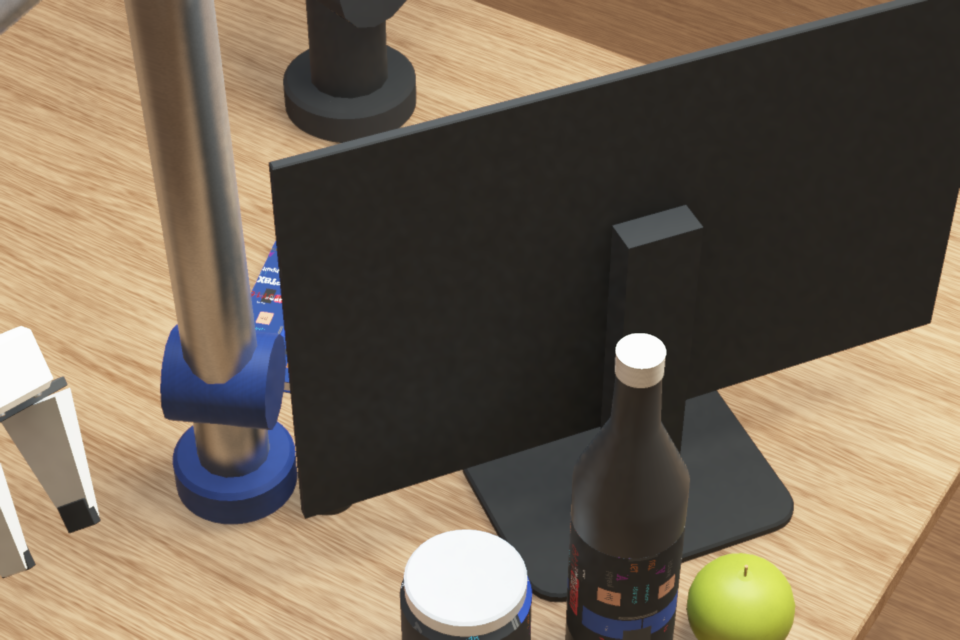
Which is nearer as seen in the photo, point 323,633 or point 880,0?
point 323,633

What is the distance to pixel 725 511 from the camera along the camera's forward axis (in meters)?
1.507

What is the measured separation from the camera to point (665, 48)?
10.585 ft

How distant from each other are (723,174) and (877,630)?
117.2cm

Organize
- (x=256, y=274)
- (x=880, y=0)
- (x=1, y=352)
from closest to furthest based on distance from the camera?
1. (x=1, y=352)
2. (x=256, y=274)
3. (x=880, y=0)

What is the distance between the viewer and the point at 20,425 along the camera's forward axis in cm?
110.4

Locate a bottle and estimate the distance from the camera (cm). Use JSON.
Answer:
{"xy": [628, 511], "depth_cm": 126.6}

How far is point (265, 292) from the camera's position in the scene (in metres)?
1.679

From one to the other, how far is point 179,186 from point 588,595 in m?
0.382

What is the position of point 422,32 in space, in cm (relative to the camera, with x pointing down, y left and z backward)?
(-28.4, 5.7, -197.3)

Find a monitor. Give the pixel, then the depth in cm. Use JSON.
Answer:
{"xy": [603, 238], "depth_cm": 134.0}

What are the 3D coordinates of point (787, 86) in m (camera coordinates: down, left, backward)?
(-0.154, -0.202, -1.315)

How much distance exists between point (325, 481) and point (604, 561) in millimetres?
212

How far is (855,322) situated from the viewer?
1.510 m

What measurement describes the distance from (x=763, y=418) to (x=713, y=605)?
25.1 cm

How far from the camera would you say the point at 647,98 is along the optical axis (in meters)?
1.272

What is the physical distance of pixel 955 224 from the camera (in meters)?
1.762

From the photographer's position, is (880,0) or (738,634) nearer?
(738,634)

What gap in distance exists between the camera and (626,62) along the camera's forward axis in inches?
76.23
